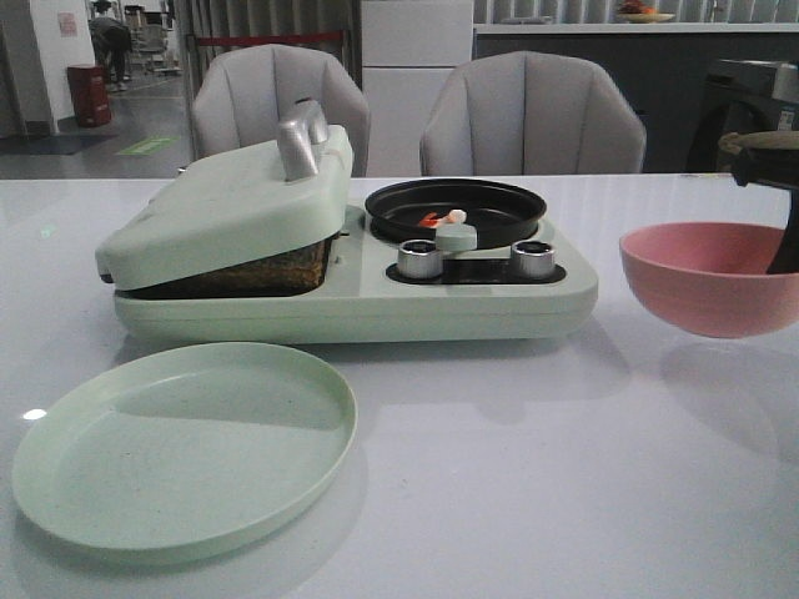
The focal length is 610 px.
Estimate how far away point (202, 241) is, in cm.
40.0
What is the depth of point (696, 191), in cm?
90.1
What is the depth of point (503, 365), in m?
0.458
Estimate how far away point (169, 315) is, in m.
0.421
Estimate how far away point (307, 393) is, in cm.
41.0
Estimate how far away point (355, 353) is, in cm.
47.7
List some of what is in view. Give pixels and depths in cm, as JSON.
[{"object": "green round plate", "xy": [197, 452], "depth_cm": 35.3}]
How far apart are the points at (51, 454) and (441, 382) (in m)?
0.246
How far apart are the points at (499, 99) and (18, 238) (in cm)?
103.6
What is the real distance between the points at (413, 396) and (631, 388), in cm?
15.1
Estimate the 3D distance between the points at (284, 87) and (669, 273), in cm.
161.0
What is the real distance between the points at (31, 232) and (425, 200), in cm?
48.9
